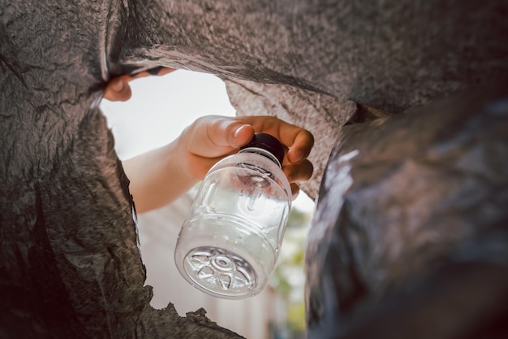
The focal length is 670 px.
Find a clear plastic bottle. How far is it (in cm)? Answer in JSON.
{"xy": [236, 223], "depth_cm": 48.3}
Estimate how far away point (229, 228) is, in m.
0.47
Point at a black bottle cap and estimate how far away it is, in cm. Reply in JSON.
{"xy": [267, 145], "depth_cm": 49.8}
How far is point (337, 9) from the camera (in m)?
0.36
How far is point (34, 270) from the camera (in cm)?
43.8
